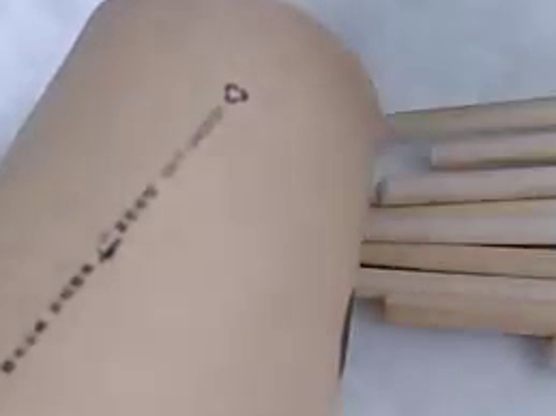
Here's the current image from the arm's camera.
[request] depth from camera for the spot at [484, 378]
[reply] 6 in
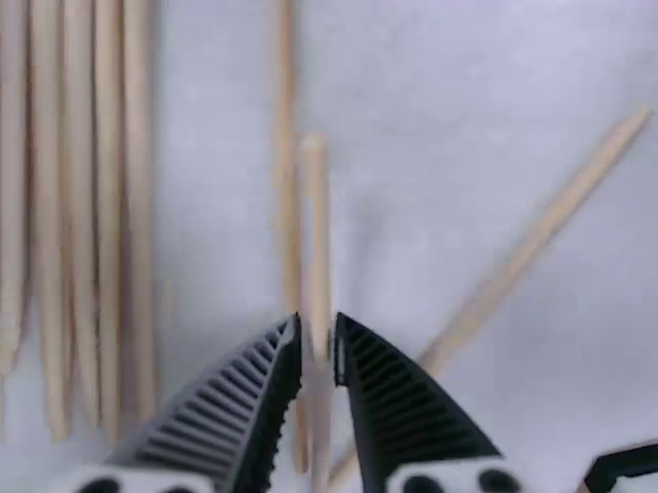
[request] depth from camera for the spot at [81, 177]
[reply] 5 in
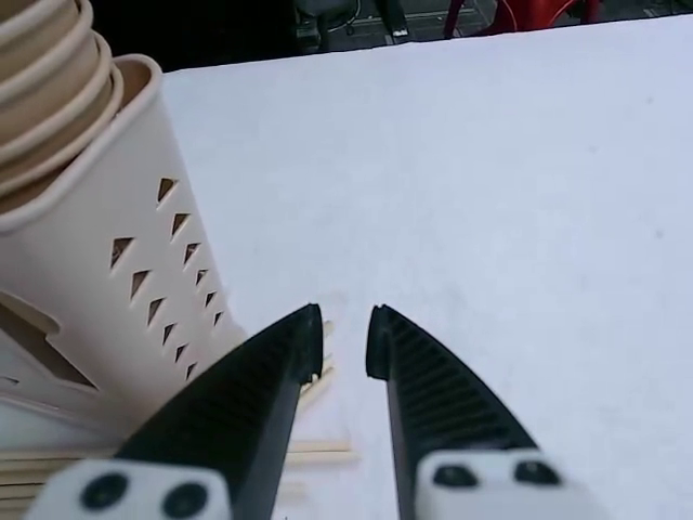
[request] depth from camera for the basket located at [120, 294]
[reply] 6 in
